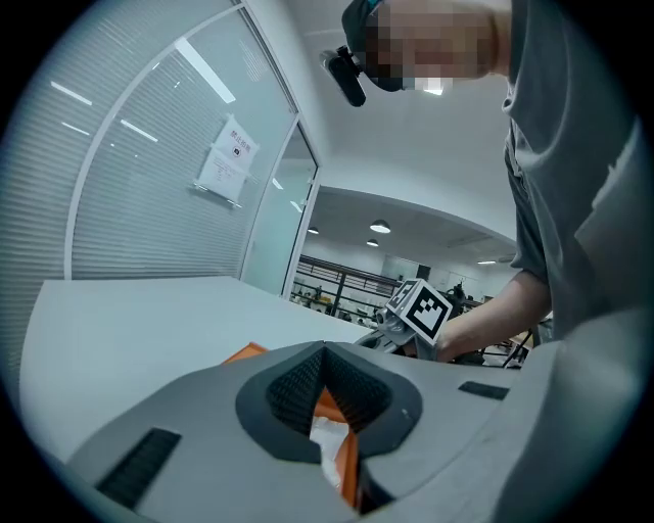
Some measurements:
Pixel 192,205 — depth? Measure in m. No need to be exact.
0.64 metres or so.
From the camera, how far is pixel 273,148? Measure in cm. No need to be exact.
Its depth is about 107 centimetres.
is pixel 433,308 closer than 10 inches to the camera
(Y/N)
Y.
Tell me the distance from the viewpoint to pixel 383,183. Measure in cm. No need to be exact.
Pixel 383,183 sits about 205 centimetres away.
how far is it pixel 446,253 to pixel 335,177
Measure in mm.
They're about 4341 millimetres apart.
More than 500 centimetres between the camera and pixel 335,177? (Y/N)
N.
